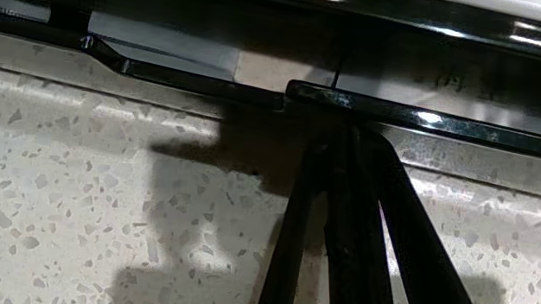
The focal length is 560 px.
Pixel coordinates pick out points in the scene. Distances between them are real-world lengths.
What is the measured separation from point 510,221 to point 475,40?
0.265 ft

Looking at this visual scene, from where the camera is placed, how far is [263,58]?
12.8cm

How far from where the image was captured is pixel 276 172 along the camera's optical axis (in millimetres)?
169

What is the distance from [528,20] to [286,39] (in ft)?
0.156

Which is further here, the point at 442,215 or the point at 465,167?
the point at 442,215

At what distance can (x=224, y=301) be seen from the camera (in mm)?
163

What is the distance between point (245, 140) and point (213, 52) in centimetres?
4.6

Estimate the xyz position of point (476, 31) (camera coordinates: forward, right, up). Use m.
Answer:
(0.102, 0.038, 0.022)

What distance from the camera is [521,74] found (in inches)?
4.15

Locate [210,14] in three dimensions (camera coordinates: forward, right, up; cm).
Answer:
(11.8, -1.2, 2.8)

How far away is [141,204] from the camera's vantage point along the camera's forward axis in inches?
6.73

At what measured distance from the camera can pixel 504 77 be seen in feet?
0.355

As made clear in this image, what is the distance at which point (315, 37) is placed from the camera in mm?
115

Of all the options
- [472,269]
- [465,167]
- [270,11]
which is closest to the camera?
[270,11]

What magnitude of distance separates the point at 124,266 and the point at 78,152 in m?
0.038

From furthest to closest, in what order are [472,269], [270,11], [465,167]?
[472,269] → [465,167] → [270,11]

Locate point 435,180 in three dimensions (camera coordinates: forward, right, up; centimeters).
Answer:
(16.4, 4.9, -0.9)

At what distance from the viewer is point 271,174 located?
6.66 inches

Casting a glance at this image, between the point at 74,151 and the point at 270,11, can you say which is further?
the point at 74,151

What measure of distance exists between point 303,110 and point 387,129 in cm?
1.8

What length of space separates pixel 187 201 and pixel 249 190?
0.019 meters

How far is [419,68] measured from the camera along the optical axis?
0.374 ft
